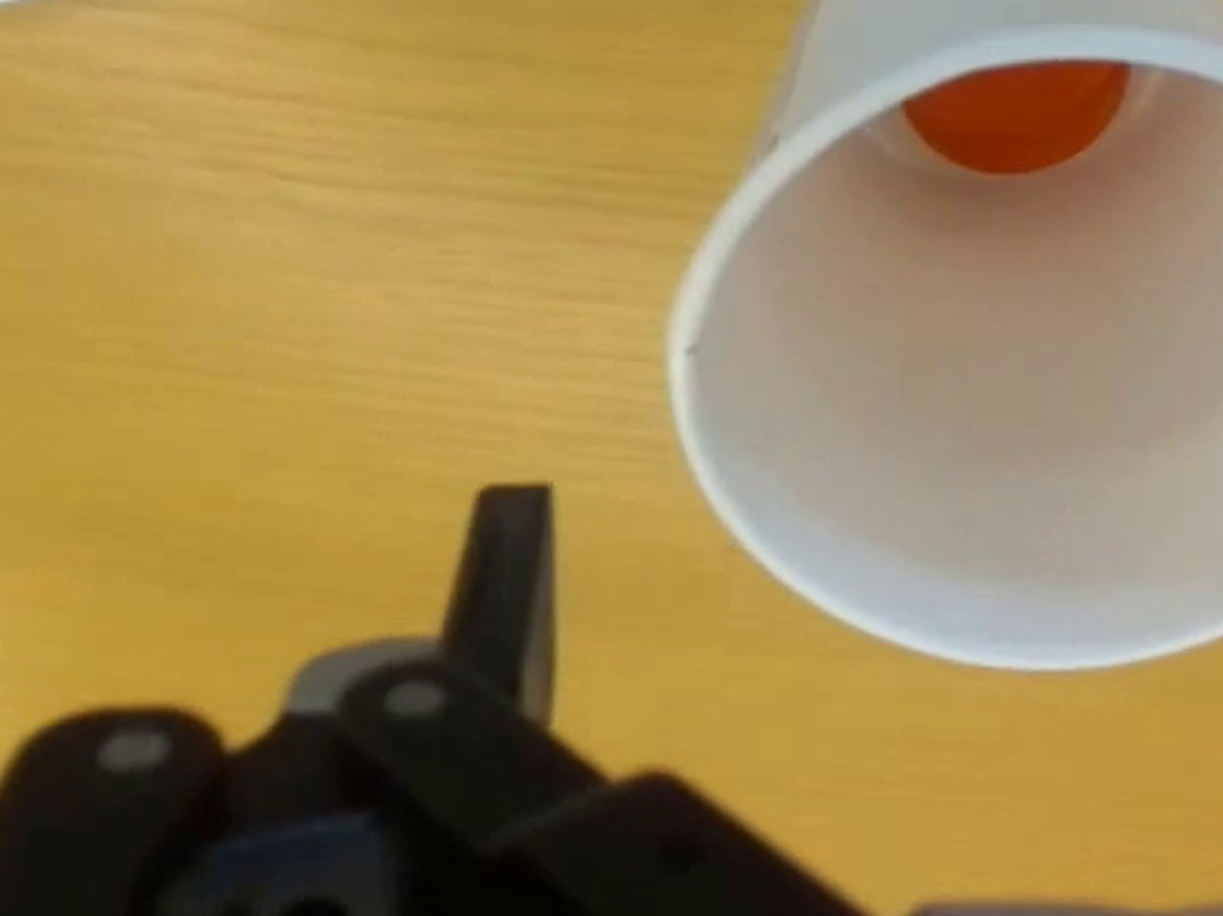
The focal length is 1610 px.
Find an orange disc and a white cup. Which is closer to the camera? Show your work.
Orange disc: at (1018, 119), depth: about 27.6 cm
White cup: at (1070, 375), depth: about 23.5 cm
Depths: 23.5 < 27.6
Closer to the camera: white cup
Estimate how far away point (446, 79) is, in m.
0.29
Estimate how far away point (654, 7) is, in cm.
27.8
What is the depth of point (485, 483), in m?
0.35
